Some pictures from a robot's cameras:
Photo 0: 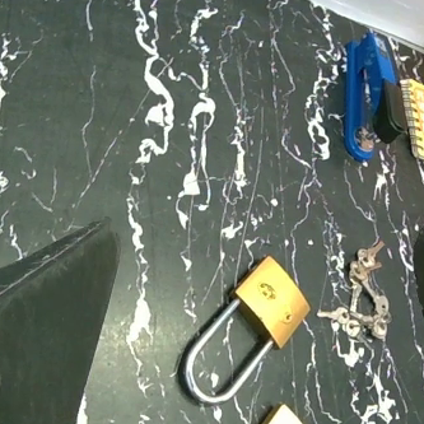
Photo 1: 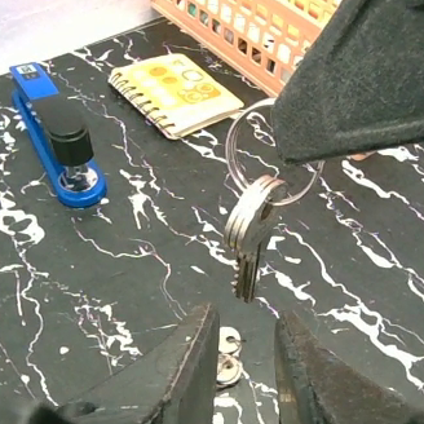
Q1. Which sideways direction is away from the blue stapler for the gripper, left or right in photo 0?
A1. Left

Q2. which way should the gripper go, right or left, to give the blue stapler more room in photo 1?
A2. Right

